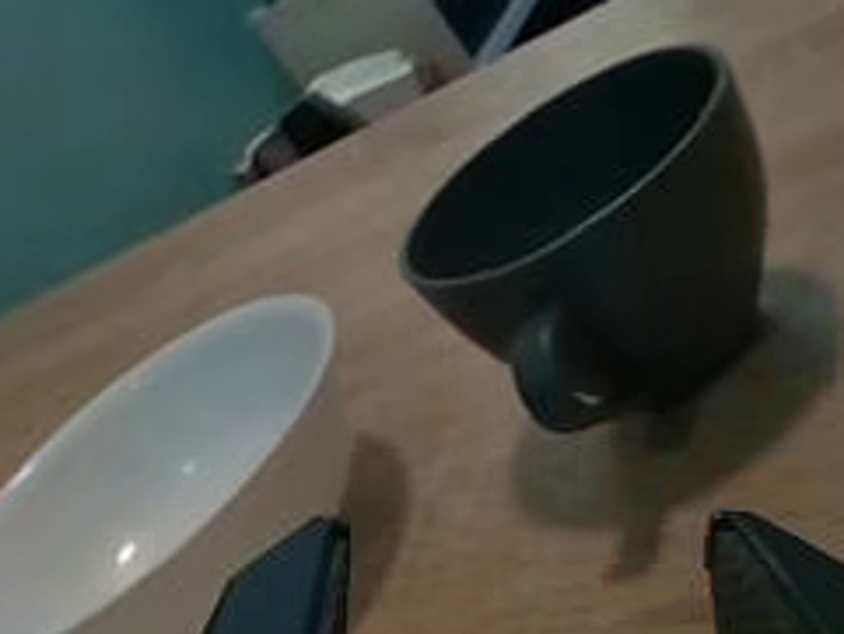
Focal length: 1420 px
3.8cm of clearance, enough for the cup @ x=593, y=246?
No

